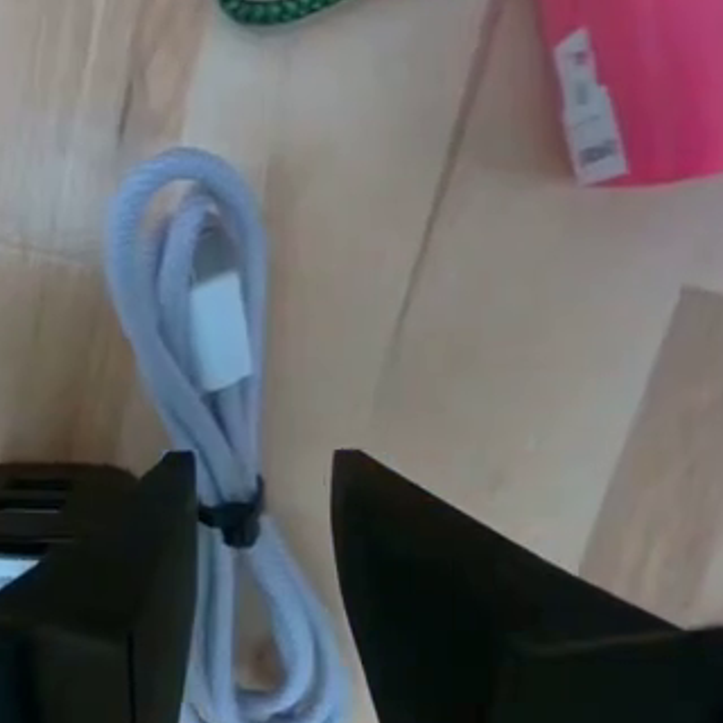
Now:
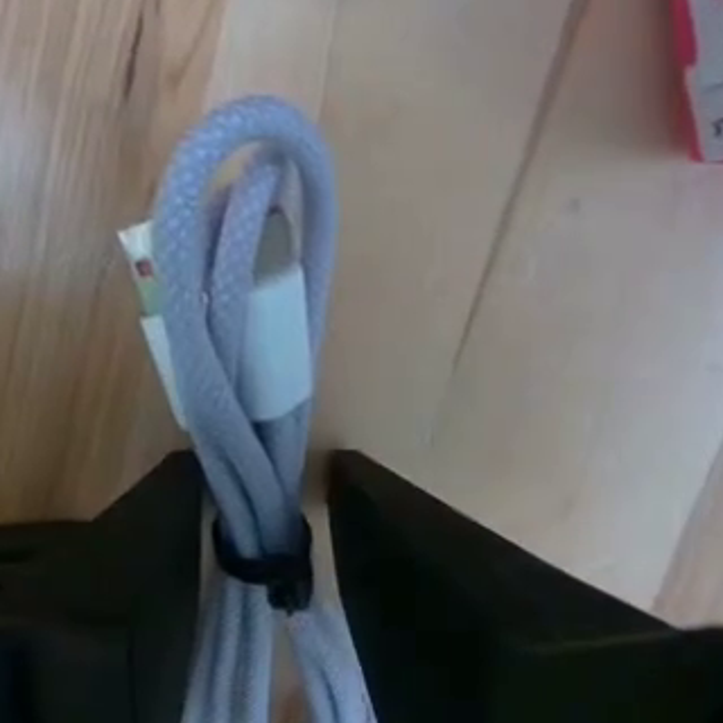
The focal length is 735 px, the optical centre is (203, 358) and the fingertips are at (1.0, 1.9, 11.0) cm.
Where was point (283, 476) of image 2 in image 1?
[232, 440]
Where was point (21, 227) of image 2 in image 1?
[41, 242]
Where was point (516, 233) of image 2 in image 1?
[438, 245]
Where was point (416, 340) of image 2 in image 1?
[359, 333]
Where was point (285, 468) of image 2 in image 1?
[235, 433]
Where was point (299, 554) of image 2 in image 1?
[250, 502]
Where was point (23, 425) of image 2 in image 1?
[46, 393]
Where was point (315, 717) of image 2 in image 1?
[279, 649]
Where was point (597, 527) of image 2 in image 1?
[526, 500]
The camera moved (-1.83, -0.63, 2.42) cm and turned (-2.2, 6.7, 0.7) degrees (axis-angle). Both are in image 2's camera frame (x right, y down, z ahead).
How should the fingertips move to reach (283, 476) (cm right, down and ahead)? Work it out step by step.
Same point in image 1: (232, 440)
Lens distortion: small
With the camera's turn undone = (232, 440) rotated by (2.2, -6.7, -0.7) degrees = (147, 412)
Parallax in x = 147 - 283 = -136 px
Pixels from centre = 147 - 203 = -56 px
Depth = (focal length * move right - pixels from centre * move ahead) / parallax = (735 * (-1.83) - (-56) * 2.42) / (-136) = (-1345.05 - (-135.52)) / (-136) = -1209.53 / (-136) = 8.9 cm
Right of the camera = (x - centre x) * depth / focal length = (283 - 203) * 8.9 / 735 = 1.0 cm
Down from the camera = (y - centre y) * depth / focal length = (476 - 358) * 8.9 / 735 = 1.4 cm
From the fingertips = (right, down, depth) - fingertips = (1.0, 1.4, 8.9) - (1.0, 1.9, 11.0) = (0.0, -0.5, -2.1) cm
Would closing now pinch that exact spot? maybe
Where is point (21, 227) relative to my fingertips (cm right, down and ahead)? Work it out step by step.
Same point in image 1: (41, 242)
Lens distortion: small
With the camera's turn undone = (41, 242) rotated by (2.2, -6.7, -0.7) degrees = (-55, 211)
Parallax in x = -55 - 21 = -76 px
Pixels from centre = -55 - 203 = -258 px
Depth = (focal length * move right - pixels from centre * move ahead) / parallax = (735 * (-1.83) - (-258) * 2.42) / (-76) = (-1345.05 - (-624.36)) / (-76) = -720.69 / (-76) = 9.5 cm
Right of the camera = (x - centre x) * depth / focal length = (21 - 203) * 9.5 / 735 = -2.4 cm
Down from the camera = (y - centre y) * depth / focal length = (227 - 358) * 9.5 / 735 = -1.7 cm
From the fingertips = (right, down, depth) - fingertips = (-2.4, -1.7, 9.5) - (1.0, 1.9, 11.0) = (-3.4, -3.6, -1.5) cm
Would closing now pinch that exact spot? no
